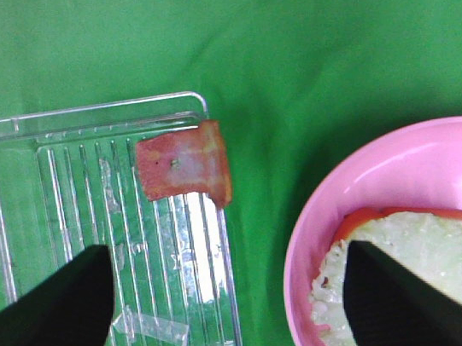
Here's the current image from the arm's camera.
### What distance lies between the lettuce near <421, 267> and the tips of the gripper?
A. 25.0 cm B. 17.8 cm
B. 17.8 cm

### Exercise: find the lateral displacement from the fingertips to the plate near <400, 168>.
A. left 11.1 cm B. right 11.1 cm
B. right 11.1 cm

